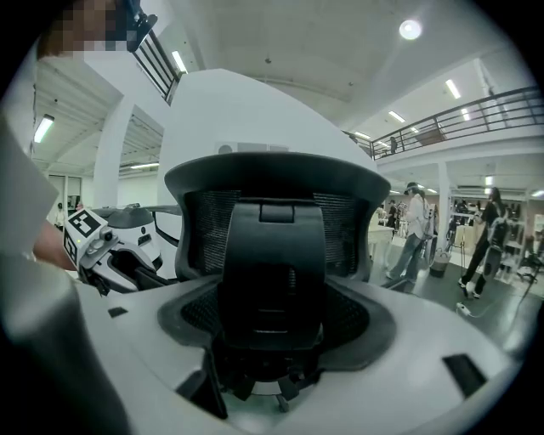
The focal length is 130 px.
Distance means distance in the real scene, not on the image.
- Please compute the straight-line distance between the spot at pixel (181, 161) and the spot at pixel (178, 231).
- approx. 110 cm
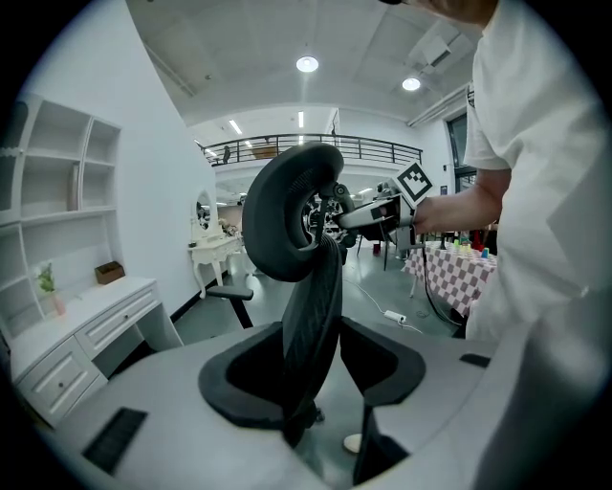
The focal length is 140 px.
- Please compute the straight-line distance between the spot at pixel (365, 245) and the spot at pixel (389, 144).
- approx. 374 cm
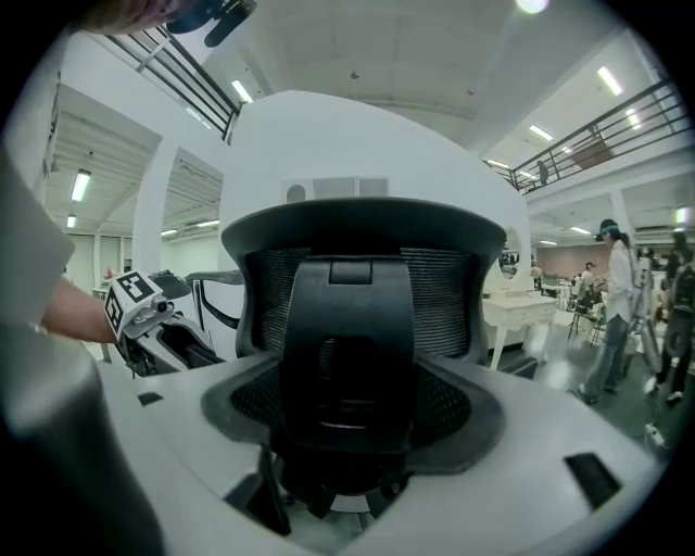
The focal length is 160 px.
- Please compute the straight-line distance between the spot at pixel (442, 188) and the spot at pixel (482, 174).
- approx. 71 cm
